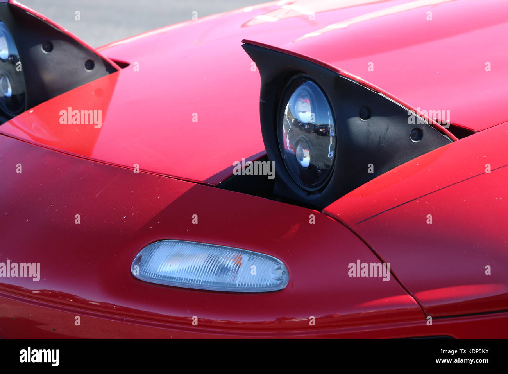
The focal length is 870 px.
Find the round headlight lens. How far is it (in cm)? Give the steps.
Pixel: (306, 134)
Endpoints: (301, 78), (312, 189)
Span in the image = sqrt((312 - 301)**2 + (189 - 78)**2) = 112 px
True span ~ 17.8 cm
Distance = focal length * true span / span in the image = 870 * 17.8 / 112 = 138.3 cm
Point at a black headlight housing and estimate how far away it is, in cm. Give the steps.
Pixel: (352, 129)
Endpoints: (261, 98), (406, 161)
Span in the image = sqrt((406 - 261)**2 + (161 - 98)**2) = 158 px
True span ~ 24.5 cm
Distance = focal length * true span / span in the image = 870 * 24.5 / 158 = 134.9 cm
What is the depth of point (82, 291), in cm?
132.6
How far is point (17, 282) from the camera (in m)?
1.376
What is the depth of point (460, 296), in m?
1.215
